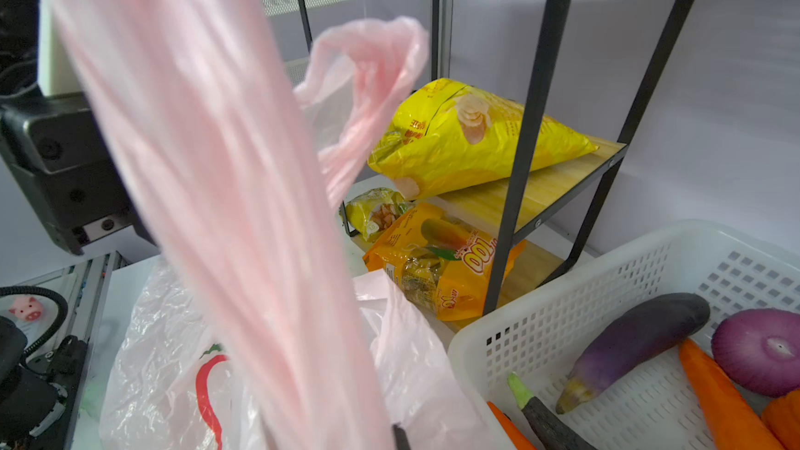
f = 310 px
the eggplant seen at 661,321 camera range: 32.4 centimetres
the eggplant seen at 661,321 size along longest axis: 17.4 centimetres
